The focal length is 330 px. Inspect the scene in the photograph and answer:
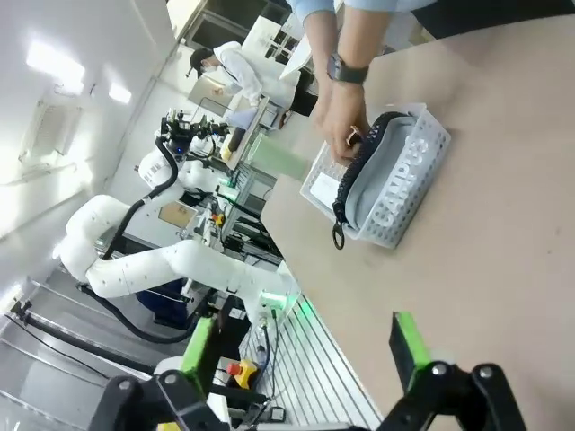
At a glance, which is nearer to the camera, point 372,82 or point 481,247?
point 481,247

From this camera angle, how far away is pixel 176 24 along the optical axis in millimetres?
4465

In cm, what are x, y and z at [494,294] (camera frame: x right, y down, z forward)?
(21.5, 7.6, 28.6)

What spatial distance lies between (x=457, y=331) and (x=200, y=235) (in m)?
2.75

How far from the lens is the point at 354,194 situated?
0.46 m

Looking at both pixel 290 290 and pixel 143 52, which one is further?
pixel 143 52

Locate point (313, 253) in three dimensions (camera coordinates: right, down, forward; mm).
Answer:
(54, 67, 693)

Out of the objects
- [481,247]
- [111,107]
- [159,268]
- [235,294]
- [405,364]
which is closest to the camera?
[405,364]

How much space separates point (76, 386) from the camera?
258.0 cm

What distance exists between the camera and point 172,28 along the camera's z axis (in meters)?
4.22

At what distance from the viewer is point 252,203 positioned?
7.871ft

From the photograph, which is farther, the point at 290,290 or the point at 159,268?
the point at 290,290

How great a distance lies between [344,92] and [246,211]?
1881 millimetres

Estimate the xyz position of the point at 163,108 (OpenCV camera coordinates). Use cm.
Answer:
(-212.5, -194.0, 502.5)

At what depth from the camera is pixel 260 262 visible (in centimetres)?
258.7

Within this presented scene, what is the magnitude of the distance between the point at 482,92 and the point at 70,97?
3.27m

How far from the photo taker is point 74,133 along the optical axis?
2879 millimetres

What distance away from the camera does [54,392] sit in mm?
2339

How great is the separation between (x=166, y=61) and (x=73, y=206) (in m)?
2.83

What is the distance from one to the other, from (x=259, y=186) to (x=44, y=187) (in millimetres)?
2325

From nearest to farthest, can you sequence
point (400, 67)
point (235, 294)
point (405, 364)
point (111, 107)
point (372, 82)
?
point (405, 364) → point (400, 67) → point (372, 82) → point (235, 294) → point (111, 107)

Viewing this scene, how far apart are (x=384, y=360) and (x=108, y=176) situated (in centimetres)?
543.0

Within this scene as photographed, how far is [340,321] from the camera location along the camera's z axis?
1.679 ft
